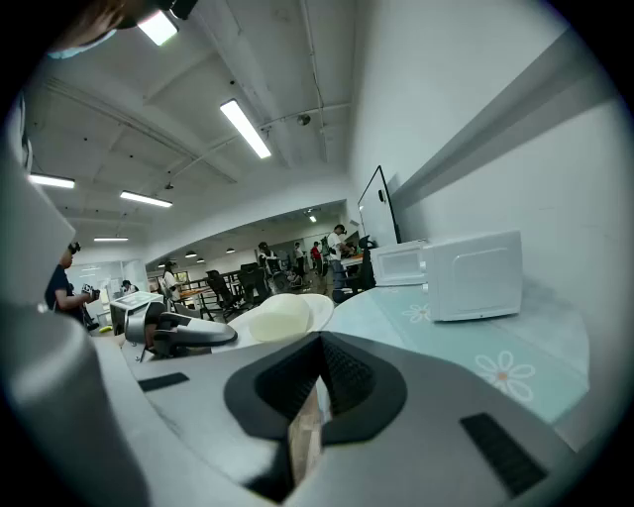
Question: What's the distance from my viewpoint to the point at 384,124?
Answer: ~1.095 metres

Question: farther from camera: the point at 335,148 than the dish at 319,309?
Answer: yes

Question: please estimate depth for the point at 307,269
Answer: ~5.164 metres

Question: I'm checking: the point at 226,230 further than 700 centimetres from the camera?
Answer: no

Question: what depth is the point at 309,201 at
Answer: ~3.415 metres

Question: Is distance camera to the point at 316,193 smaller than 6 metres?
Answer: yes

